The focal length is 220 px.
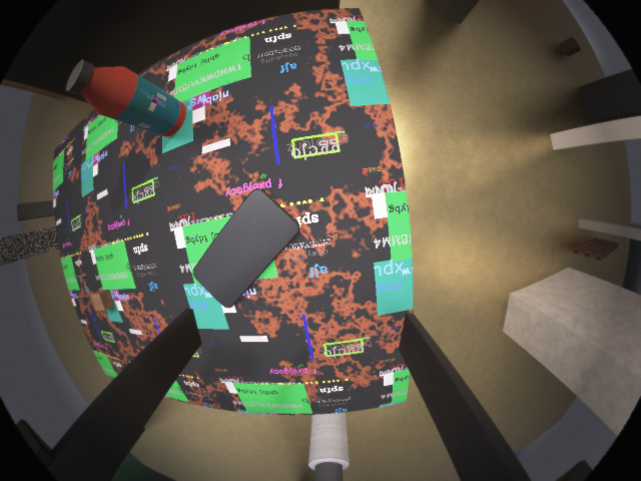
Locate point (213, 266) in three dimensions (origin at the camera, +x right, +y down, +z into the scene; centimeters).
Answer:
(-12.9, 3.1, 24.5)

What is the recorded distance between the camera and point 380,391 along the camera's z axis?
11.04 inches

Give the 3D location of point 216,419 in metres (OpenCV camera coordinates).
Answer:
(-0.782, 1.348, 1.155)

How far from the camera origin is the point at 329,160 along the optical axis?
0.230 metres

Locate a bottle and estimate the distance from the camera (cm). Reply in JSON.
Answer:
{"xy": [128, 99], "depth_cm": 12.4}

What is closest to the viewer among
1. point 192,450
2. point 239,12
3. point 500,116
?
point 239,12

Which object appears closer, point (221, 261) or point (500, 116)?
point (221, 261)

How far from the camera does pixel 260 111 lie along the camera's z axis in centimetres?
22.2

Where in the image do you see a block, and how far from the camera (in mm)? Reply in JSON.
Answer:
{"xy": [102, 300], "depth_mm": 247}

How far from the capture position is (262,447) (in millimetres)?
1202

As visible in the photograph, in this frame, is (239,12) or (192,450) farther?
(192,450)

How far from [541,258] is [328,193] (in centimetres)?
153.8

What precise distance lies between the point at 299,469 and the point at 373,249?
93.53 inches

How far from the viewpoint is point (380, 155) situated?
0.747ft

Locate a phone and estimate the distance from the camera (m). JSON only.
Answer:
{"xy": [244, 248], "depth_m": 0.240}

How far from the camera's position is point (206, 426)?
3.895ft

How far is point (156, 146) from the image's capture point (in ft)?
0.753

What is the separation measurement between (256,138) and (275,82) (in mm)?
77

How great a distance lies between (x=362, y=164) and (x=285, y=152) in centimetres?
8.5

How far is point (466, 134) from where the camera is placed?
0.813 meters
